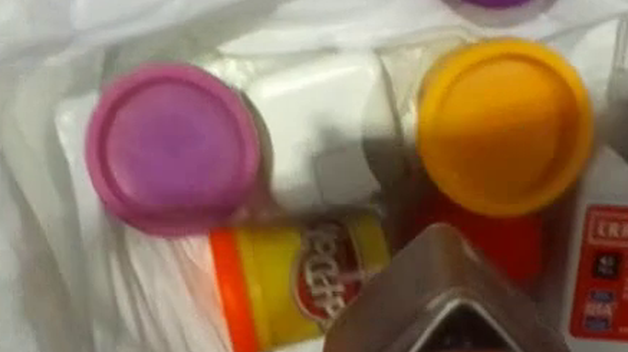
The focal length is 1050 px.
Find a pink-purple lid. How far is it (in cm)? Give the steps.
Position in the image: (171, 132)
Endpoints: (86, 150), (260, 150)
Size in pixels = 260 - 86 = 174 px
True size ~ 5.1 cm
Depth = focal length * true size / size in pixels = 1050 * 5.1 / 174 = 30.8 cm
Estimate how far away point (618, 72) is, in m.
0.34
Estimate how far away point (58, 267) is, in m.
0.33
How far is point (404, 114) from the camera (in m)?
0.34
